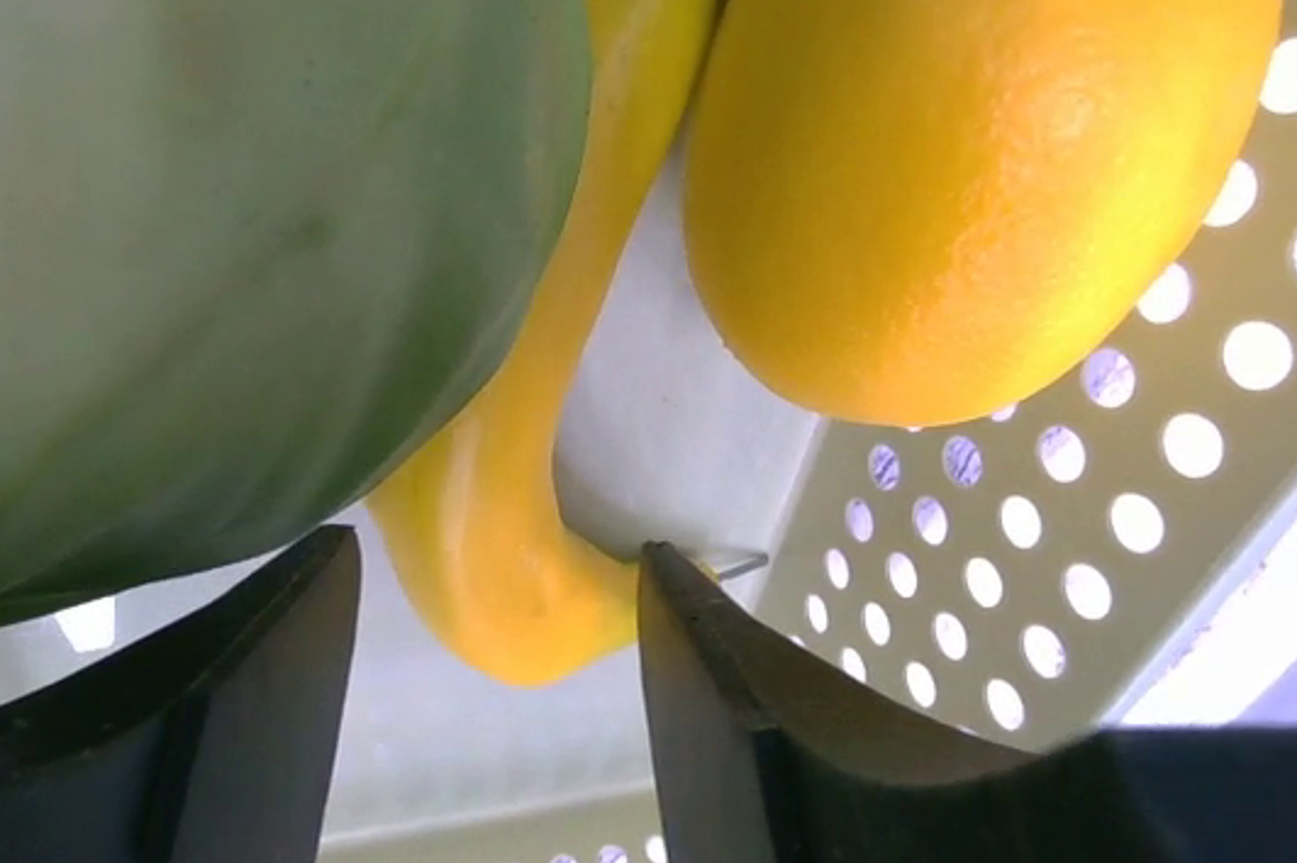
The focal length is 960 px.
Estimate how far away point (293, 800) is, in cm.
11.2
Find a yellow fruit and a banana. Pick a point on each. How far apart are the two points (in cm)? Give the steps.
Yellow fruit: at (988, 67), depth ≈ 8.9 cm
Banana: at (515, 591), depth ≈ 16.4 cm
Gap across the image ≈ 7.6 cm
Depth gap = 16.4 - 8.9 = 7.5 cm
Distance = sqrt(gap across the image^2 + depth gap^2) = sqrt(7.6^2 + 7.5^2) = 10.7 cm
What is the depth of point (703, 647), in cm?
9.7
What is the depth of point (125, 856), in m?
0.067
